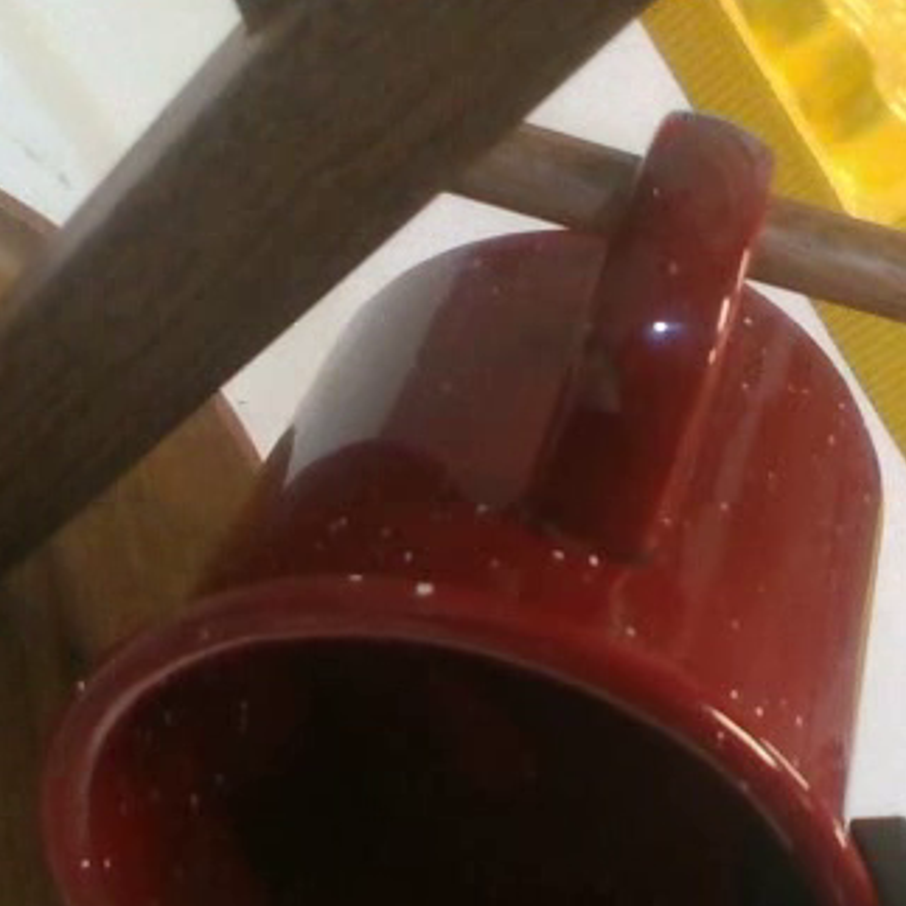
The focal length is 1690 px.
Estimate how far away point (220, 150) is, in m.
0.17
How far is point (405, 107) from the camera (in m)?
0.17
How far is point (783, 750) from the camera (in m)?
0.15
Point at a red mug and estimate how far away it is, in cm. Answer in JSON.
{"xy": [492, 727], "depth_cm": 23.7}
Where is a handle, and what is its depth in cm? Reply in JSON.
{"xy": [683, 237], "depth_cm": 15.6}
